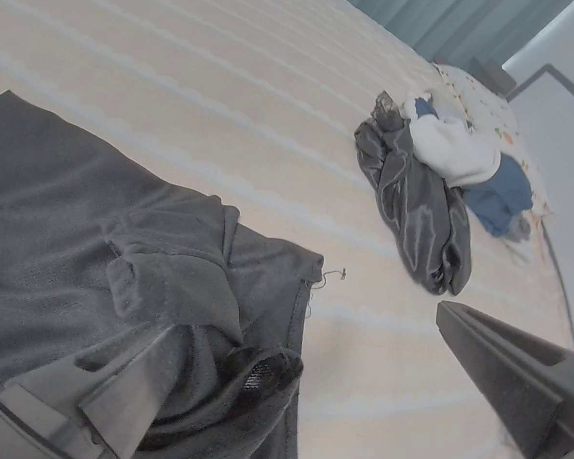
Given the spot at pixel (368,119) and the spot at pixel (385,240), return the one closer to the camera.
the spot at pixel (385,240)

Given the spot at pixel (118,111) and the spot at pixel (498,102), return the one closer to the camera.
the spot at pixel (118,111)

Given the spot at pixel (255,61) and the spot at pixel (115,149), return the one closer to the camera.
the spot at pixel (115,149)

What distance is the spot at pixel (541,285) from the camera at? A rough figure will do.
46 cm

In the actual world, the spot at pixel (498,102) is how far from the spot at pixel (385,240)? A rough figure will do.
116 cm

Tell me how far it is between the spot at pixel (255,61) and the spot at pixel (368,119). A rough figure will do.
18 cm

If you stretched a string from the spot at pixel (118,111) straight to the spot at pixel (115,149), how long would it be? A rough figure will do.
6 cm

